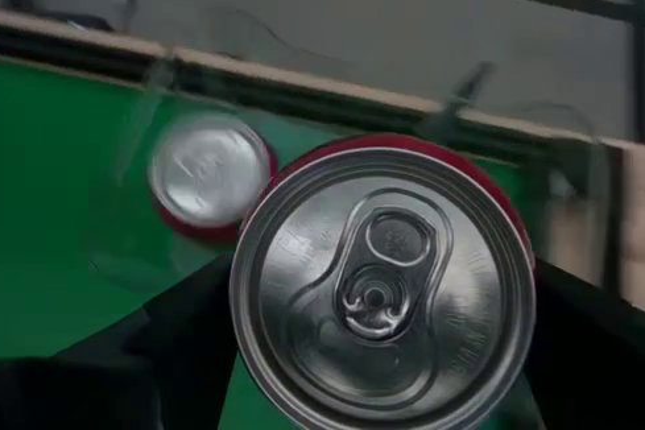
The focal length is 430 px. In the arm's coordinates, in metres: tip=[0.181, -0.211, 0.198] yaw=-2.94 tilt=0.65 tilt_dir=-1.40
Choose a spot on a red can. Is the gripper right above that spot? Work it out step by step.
Red can: at (380, 284)
Where the gripper would land: (364, 267)
Error right in the image: about 0.000 m
Error up in the image: about -0.006 m
Image right, in the arm's axes = (cos(yaw), sin(yaw)) = (cos(-2.94), sin(-2.94)) = (-0.980, -0.200)
Image up, in the arm's axes = (-sin(yaw), cos(yaw)) = (0.200, -0.980)
Move = error right * image right + error up * image up = 0.000 * (-0.980, -0.200) + (-0.006) * (0.200, -0.980) = (-0.001, 0.006) m
Target = tip + move = (0.181, -0.211) + (-0.001, 0.006) = (0.180, -0.205) m
Length of the move = sqrt((-0.001)^2 + 0.006^2) = 0.006 m
Lined up (within 0.02 m)? 0.006 < 0.02, so yes
